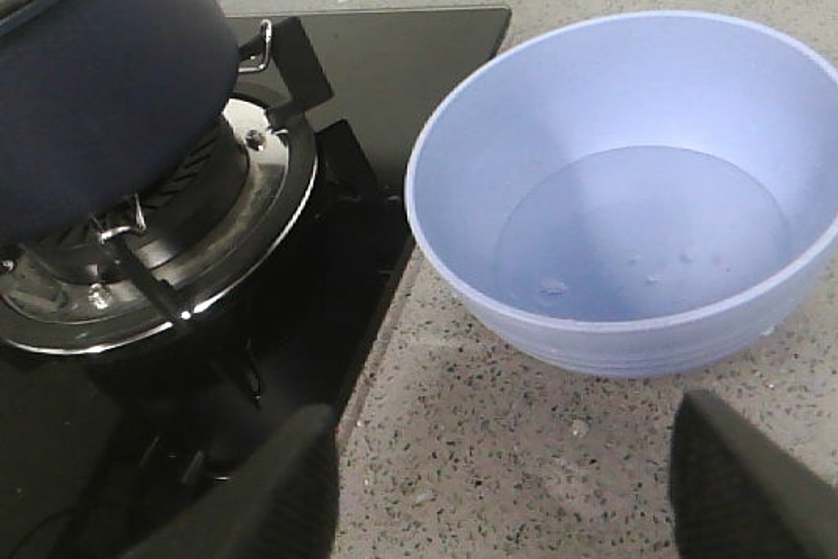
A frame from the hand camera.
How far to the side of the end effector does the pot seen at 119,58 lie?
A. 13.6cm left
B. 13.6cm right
A. 13.6cm left
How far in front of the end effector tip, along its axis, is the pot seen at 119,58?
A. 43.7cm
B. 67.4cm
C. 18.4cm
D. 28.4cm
C. 18.4cm
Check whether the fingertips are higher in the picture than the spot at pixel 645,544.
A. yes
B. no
A. yes
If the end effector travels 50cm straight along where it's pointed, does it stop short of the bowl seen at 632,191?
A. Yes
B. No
B. No
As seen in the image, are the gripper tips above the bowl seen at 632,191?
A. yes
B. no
B. no
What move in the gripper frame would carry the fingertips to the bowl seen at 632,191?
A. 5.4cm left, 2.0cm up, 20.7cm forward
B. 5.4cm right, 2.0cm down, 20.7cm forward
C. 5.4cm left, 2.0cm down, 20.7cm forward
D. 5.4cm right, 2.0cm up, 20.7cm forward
B. 5.4cm right, 2.0cm down, 20.7cm forward
